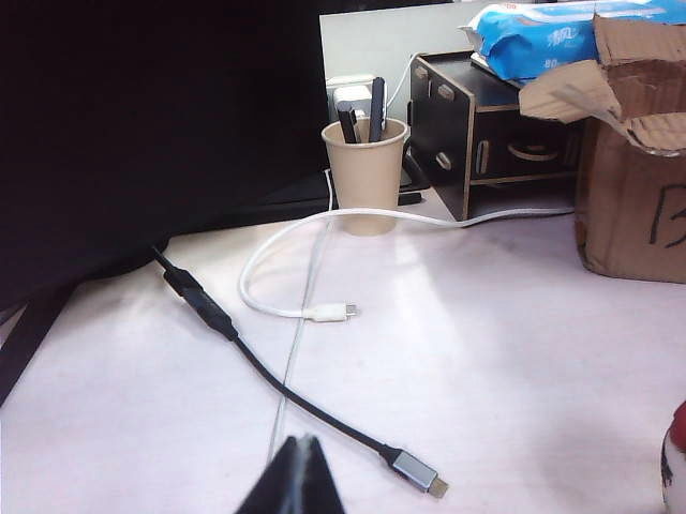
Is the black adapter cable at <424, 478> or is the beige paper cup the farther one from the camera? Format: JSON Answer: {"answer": "beige paper cup"}
